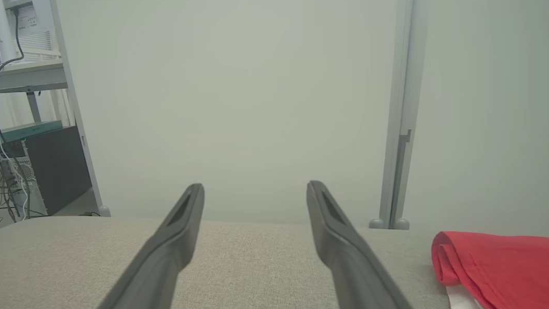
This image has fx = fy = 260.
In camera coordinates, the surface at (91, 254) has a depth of 0.40 meters.
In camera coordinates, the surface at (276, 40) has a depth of 0.70 meters.
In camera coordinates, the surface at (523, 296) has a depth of 0.26 meters.
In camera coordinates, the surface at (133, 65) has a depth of 0.76 meters.
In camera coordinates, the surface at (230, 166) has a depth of 0.82 meters.
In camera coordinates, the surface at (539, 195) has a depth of 0.71 meters.
